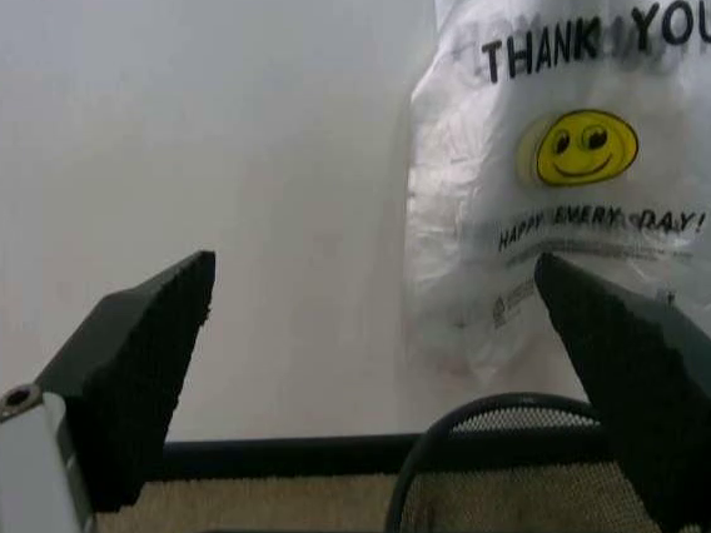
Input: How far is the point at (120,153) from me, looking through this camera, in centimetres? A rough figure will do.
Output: 43cm
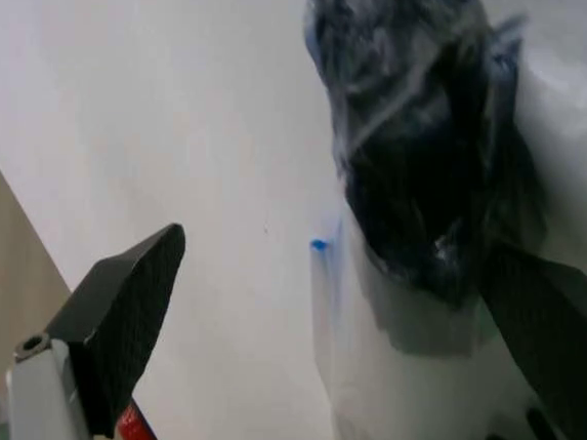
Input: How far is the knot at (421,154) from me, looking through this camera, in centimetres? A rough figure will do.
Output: 10cm
